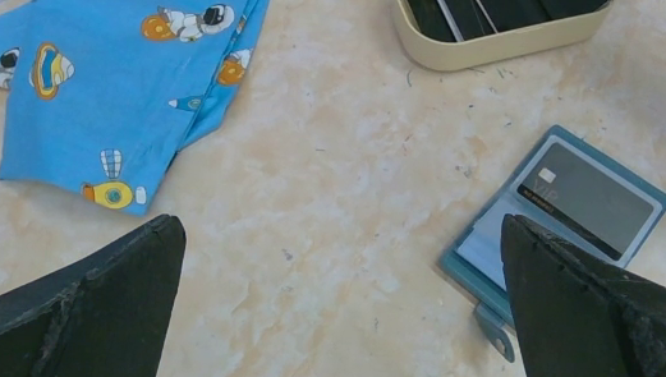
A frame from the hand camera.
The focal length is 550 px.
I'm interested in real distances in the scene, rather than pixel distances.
The spot at pixel (343, 192) lies at a distance from the spot at pixel (246, 128) of about 0.10 m.
A straight line from the spot at pixel (449, 280) to the spot at pixel (468, 122) would be 0.14 m long.
The distance between the camera and the spot at pixel (246, 128) comes out to 0.46 m.
From the lens, the spot at pixel (334, 205) is about 0.43 m away.
The range from the camera to the spot at pixel (343, 192) is 0.43 m.
The distance of the spot at pixel (494, 198) from the spot at pixel (334, 205) is about 0.12 m.
The range from the camera to the spot at pixel (468, 122) is 0.46 m.
